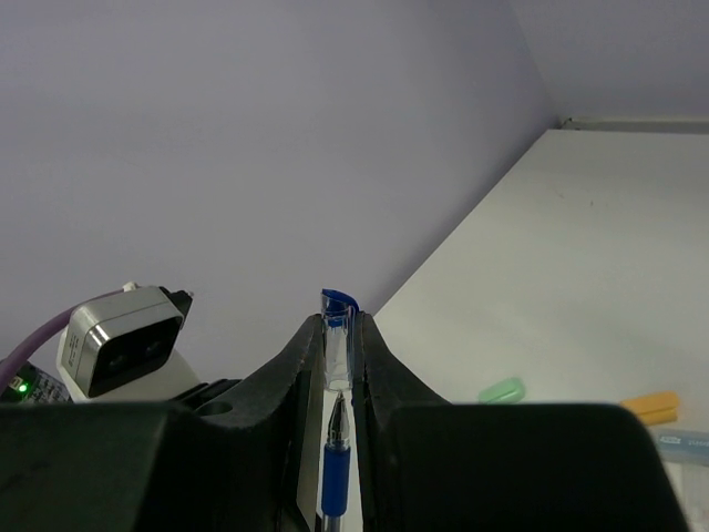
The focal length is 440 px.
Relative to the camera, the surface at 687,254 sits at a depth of 44.1 centimeters.
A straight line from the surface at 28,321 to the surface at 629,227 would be 71.3 centimeters long.
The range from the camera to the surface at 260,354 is 65.8 centimeters.
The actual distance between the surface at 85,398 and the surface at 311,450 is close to 14.4 centimeters.
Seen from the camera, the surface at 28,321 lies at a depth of 50.9 centimeters.
